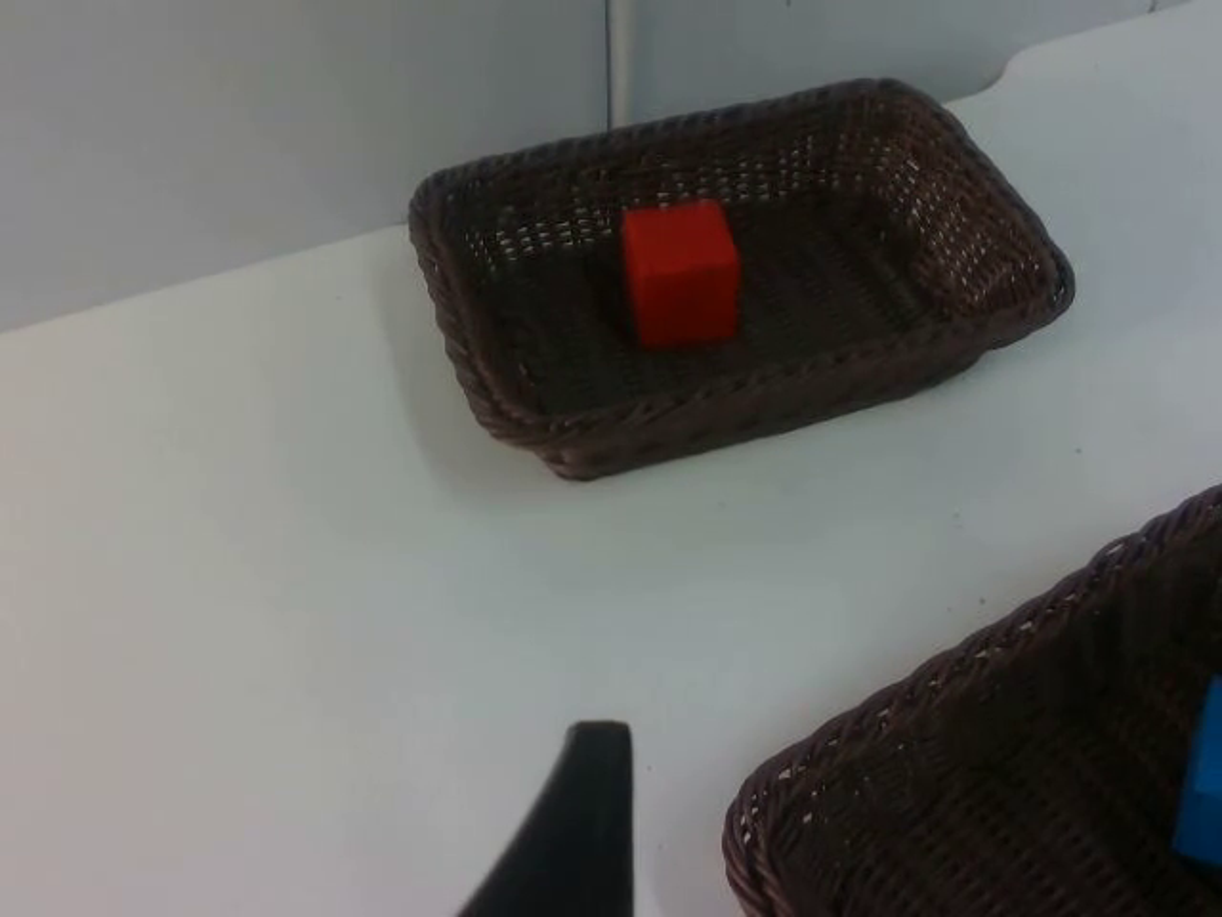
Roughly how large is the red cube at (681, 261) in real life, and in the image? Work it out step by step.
Real size ≈ 6.8 cm
Opposite edges: (676, 207), (691, 344)
Size in pixels = √((691 - 676)² + (344 - 207)²) = 138 px
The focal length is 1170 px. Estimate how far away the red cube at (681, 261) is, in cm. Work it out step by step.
Depth = focal length · real size / size in pixels = 1170 · 6.8 / 138 = 57.7 cm
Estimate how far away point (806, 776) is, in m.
0.417
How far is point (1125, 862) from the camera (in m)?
0.449
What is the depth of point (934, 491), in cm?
56.6
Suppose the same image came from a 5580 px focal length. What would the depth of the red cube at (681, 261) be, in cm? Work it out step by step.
Depth = focal length · real size / size in pixels = 5580 · 6.8 / 138 = 275.0 cm
